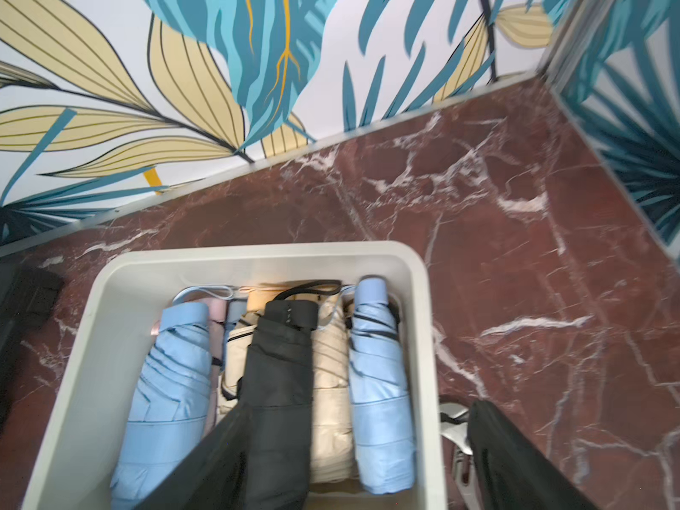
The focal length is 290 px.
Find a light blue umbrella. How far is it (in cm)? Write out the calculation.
Location: (378, 386)
Opposite edges: (349, 388), (407, 382)
Apparent size = √((407 - 349)² + (388 - 382)²) = 58 px
Actual size ≈ 4.6 cm
Distance from the camera = focal length × actual size / apparent size = 290 × 4.6 / 58 = 23.0 cm
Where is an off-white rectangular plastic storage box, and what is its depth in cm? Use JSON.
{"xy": [140, 280], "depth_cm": 22.9}
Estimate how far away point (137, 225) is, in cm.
35.6
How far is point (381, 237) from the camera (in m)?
0.35
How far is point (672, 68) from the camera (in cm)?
31.7
